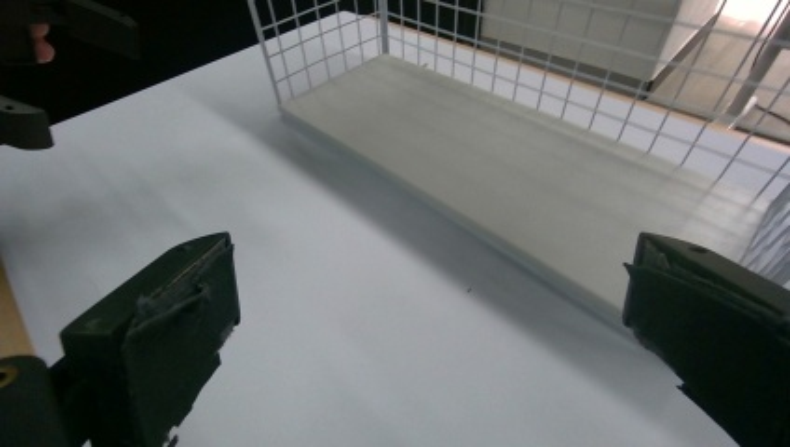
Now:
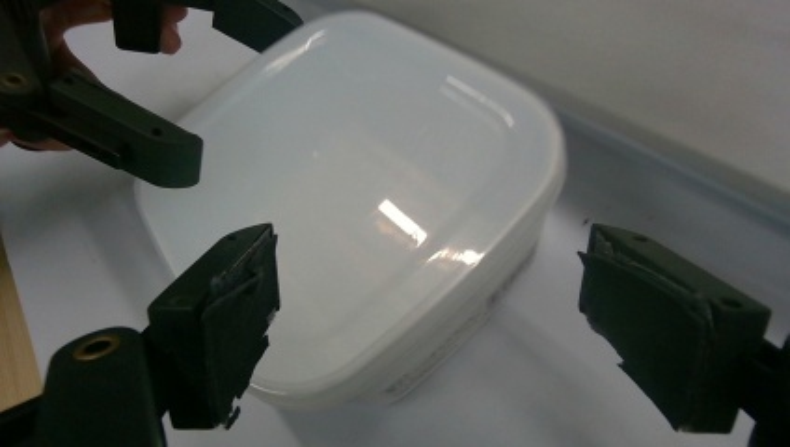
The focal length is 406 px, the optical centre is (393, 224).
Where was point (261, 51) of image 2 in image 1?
moved
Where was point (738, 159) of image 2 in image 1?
[548, 260]
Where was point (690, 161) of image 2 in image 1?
[526, 259]
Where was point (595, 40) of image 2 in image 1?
[480, 184]
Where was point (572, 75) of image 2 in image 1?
[466, 204]
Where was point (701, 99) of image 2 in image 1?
[533, 226]
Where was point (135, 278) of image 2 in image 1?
hidden
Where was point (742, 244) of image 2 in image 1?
[551, 308]
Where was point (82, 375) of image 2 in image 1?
on the gripper
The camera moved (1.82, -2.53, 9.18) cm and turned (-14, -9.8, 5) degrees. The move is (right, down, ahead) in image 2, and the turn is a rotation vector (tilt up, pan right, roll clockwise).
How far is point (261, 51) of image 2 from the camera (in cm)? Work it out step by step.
In image 1: it moved, so can't triangulate
Depth by eye ≈ 19.0 cm
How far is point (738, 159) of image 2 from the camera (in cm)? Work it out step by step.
In image 1: (548, 260)
Lens distortion: small
Without the rotation = (548, 260) rotated by (14, 9.8, -5) degrees = (635, 140)
Shift in x = 635 - 738 = -103 px
Pixels from centre = 635 - 393 = 242 px
Depth = (focal length * move right - pixels from centre * move ahead) / shift = (406 * 1.82 - 242 * 9.18) / (-103) = (738.92 - 2221.56) / (-103) = -1482.64 / (-103) = 14.4 cm
